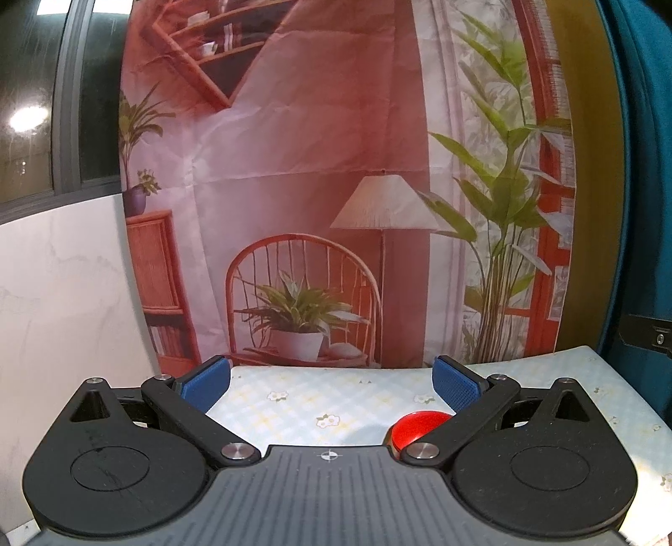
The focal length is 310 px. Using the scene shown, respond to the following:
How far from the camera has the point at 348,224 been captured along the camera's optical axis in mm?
694

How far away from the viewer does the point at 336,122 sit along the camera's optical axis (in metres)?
0.622

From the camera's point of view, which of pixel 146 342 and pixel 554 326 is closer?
pixel 554 326

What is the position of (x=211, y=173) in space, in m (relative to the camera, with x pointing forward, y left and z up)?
(0.708, 0.292, 0.267)

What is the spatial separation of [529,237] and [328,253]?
0.477 m

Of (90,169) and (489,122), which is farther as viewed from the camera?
(90,169)

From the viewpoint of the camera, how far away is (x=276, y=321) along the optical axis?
2.645ft

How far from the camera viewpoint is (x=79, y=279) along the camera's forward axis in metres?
0.771

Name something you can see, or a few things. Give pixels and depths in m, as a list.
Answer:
- printed backdrop (294, 168): 0.673 m
- flower-print tablecloth (294, 399): 0.621 m

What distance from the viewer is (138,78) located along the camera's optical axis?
647 millimetres

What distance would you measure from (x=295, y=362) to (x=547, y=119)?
0.897m

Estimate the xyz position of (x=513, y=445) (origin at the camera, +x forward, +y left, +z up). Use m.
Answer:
(0.054, -0.041, -0.037)

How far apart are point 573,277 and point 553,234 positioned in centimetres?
13.3

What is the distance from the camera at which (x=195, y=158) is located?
702mm

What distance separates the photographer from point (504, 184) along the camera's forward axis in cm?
59.3

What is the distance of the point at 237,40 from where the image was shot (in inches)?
22.78

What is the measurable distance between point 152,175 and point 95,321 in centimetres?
53.1

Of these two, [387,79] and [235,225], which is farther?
[235,225]
